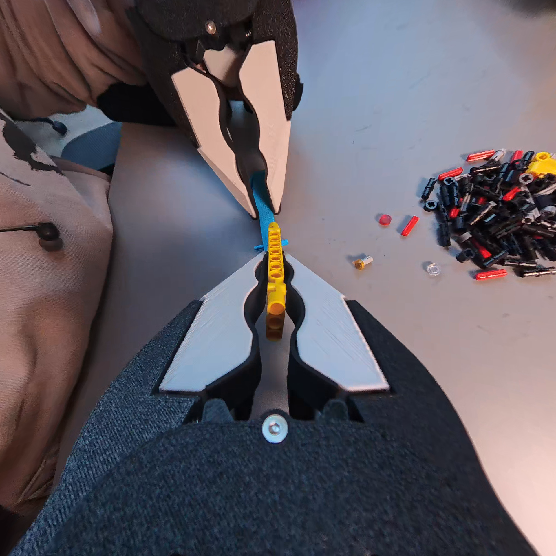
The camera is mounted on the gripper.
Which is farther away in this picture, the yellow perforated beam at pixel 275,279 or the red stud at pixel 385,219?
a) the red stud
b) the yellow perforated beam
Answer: a) the red stud
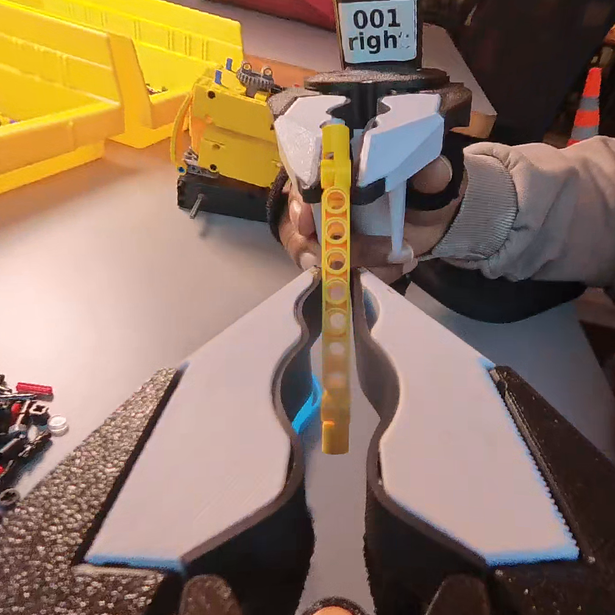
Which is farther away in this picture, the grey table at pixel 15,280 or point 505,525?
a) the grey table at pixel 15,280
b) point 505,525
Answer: a) the grey table at pixel 15,280
